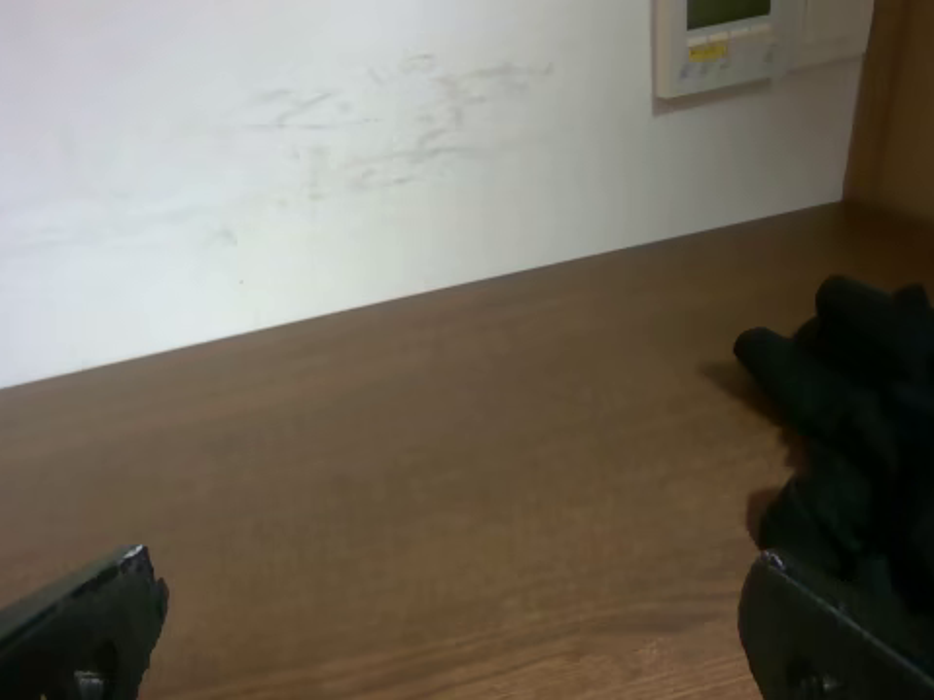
1. The black fabric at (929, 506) within 20 inches of the fingers' ends?
Yes
